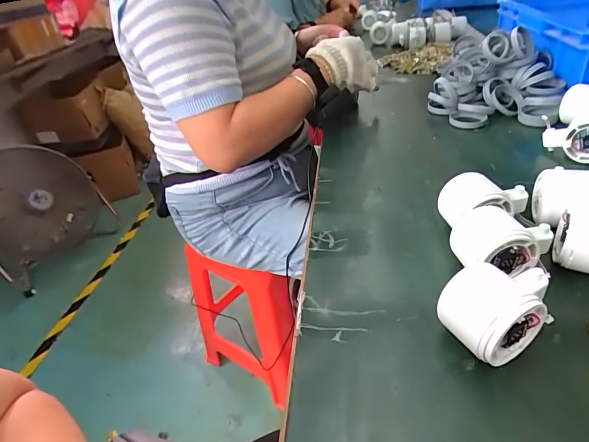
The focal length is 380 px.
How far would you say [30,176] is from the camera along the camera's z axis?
156.0 cm

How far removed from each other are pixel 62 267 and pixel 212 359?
36.14 inches

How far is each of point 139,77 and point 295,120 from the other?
0.246 m

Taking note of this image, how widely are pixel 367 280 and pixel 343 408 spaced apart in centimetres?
12.7

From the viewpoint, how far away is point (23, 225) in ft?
4.938

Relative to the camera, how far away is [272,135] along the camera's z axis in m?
0.574

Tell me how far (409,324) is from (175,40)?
1.479 feet

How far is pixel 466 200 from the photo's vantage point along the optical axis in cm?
35.1

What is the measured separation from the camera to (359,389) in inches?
10.54

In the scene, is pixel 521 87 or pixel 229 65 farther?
pixel 521 87

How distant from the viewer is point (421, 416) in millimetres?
248

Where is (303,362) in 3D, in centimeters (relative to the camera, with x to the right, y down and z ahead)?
(0.8, 10.6, 28.8)

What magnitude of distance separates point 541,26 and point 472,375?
2.338 feet

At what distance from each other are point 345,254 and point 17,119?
204.0cm

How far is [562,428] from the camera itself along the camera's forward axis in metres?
0.231

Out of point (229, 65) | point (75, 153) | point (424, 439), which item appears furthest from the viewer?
point (75, 153)

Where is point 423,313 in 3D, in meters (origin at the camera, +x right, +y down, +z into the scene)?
(0.108, 0.077, 0.313)

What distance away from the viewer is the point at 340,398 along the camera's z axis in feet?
0.864

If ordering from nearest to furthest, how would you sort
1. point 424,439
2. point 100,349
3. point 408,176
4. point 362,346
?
point 424,439 → point 362,346 → point 408,176 → point 100,349

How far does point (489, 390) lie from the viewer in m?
0.256

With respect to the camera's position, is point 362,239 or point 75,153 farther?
point 75,153

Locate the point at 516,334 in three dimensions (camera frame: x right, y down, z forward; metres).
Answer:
(0.152, 0.078, 0.253)

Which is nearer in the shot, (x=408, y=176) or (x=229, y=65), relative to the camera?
(x=408, y=176)
